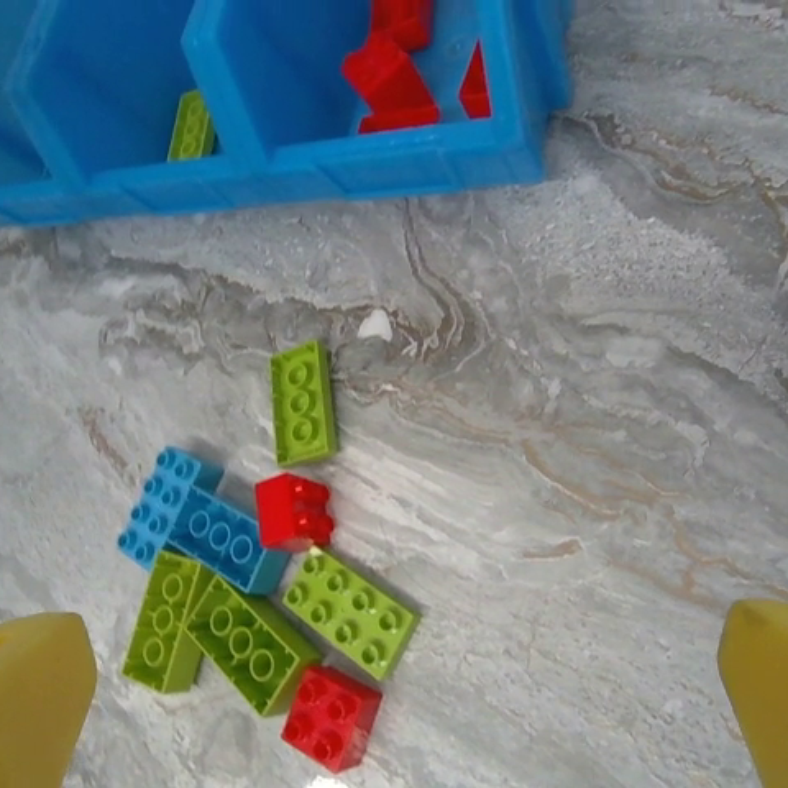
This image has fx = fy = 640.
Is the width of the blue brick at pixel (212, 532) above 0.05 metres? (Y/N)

N

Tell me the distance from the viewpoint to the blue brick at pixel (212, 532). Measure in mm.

Looks like 324 millimetres.

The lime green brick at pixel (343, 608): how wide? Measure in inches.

roughly 1.2 inches

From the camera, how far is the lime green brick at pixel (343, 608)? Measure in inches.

Somewhere near 11.5 inches.

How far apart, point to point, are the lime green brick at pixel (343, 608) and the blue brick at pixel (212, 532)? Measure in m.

I get 0.081 metres.

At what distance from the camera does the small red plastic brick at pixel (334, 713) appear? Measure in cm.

About 26.7 centimetres.

